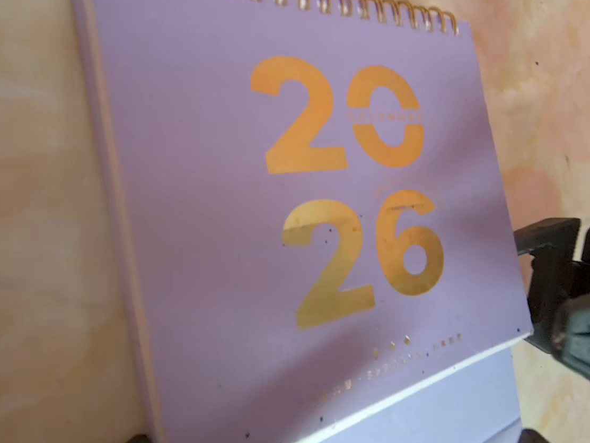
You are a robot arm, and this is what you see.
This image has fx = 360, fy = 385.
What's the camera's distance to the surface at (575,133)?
Approximately 10.5 inches.
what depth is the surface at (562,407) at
It's 8.3 inches away.
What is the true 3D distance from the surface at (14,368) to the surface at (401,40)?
Roughly 6.2 inches in a straight line.
